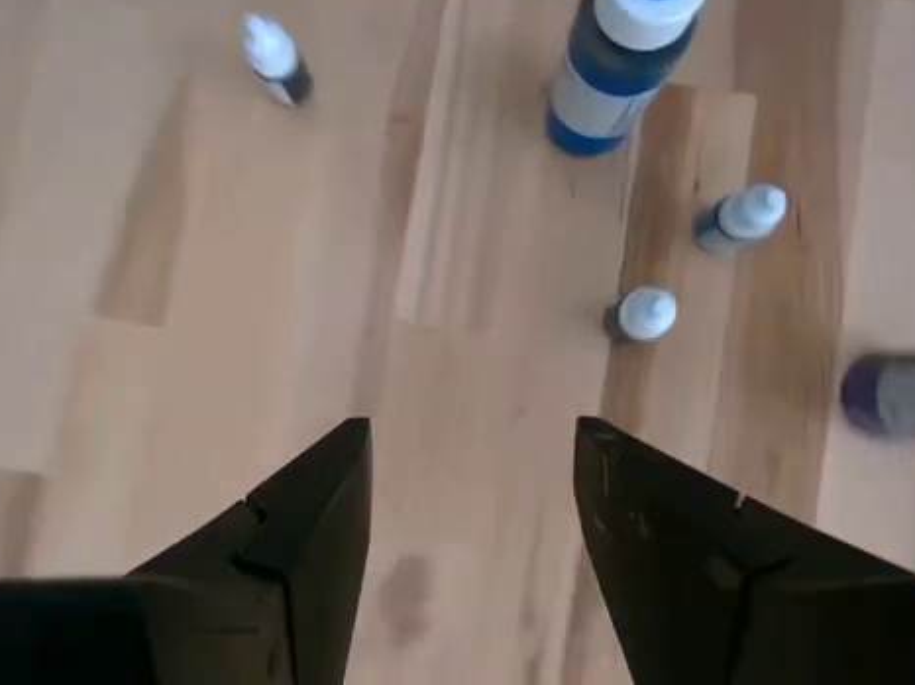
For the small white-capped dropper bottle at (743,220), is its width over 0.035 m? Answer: no
